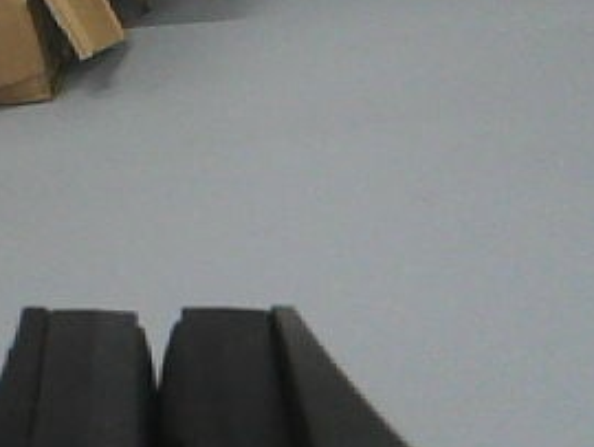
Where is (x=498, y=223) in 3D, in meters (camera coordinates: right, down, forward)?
(0.297, -0.003, 1.696)

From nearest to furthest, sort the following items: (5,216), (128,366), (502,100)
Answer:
(128,366) < (5,216) < (502,100)

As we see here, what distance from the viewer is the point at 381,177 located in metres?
1.812

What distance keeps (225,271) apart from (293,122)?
446mm

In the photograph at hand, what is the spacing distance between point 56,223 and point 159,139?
0.293m

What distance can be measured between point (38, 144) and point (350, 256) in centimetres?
66.3

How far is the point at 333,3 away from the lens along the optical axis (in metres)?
2.391

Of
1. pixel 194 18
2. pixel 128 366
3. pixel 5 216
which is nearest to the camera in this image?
pixel 128 366

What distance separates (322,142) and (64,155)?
1.505 ft

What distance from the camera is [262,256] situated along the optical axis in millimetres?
1647

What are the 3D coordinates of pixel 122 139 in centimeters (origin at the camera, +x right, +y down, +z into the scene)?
(-31.5, -14.9, 195.7)

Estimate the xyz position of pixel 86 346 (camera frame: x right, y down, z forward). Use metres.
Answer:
(-0.025, 0.015, 0.132)

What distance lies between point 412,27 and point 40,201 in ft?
2.919

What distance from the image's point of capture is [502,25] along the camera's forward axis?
2.245 meters

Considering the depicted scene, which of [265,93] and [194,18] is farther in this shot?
[194,18]

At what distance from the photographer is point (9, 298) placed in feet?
5.199

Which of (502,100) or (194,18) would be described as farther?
(194,18)

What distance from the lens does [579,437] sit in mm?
1346

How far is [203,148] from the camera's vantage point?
1.911 m

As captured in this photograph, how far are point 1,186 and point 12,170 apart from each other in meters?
0.056

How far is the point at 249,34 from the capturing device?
228.4 centimetres

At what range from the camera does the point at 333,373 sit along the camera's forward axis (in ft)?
0.472
